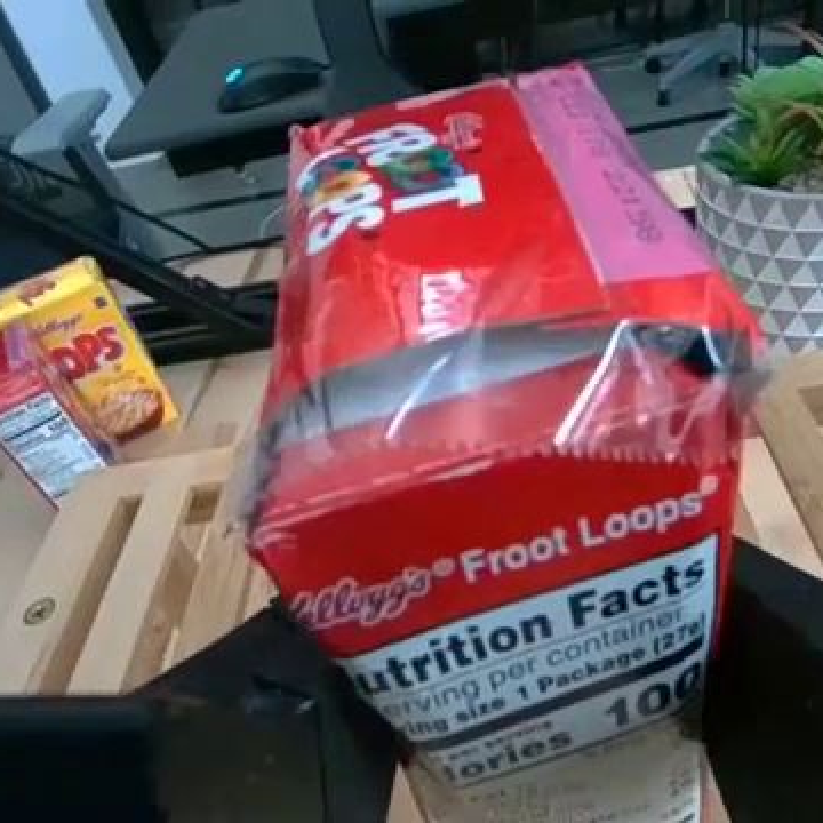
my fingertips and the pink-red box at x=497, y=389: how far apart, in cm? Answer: roughly 5.6 centimeters
